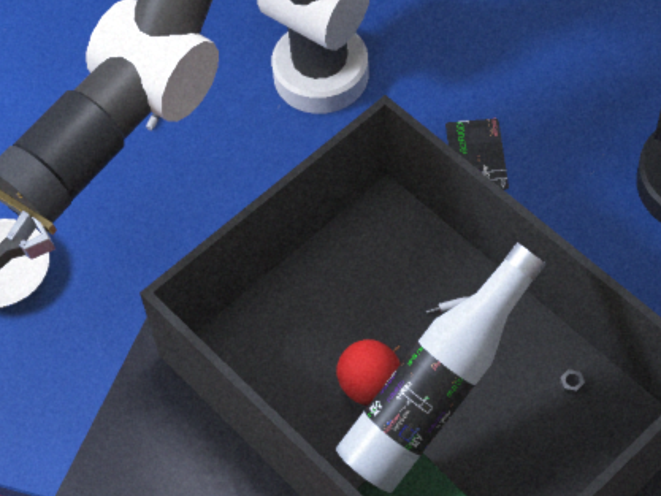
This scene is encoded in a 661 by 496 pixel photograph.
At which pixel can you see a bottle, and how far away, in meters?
(436, 376), 1.303 meters

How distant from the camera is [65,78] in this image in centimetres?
165.8

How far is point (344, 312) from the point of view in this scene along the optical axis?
1492mm

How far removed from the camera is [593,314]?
1419 millimetres

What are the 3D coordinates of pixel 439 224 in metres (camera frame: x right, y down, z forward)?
(0.106, -0.023, 1.538)

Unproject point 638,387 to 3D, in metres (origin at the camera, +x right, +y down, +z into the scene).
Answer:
(0.278, 0.126, 1.438)

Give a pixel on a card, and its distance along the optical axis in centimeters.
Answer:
[481,146], 158.7 centimeters

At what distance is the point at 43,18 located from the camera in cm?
170.1

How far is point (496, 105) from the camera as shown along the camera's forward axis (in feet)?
5.291

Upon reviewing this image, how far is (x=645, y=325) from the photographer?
135.5cm

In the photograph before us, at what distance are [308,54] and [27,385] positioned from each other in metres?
0.423

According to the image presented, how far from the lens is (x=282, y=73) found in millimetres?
1603

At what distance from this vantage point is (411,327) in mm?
1481
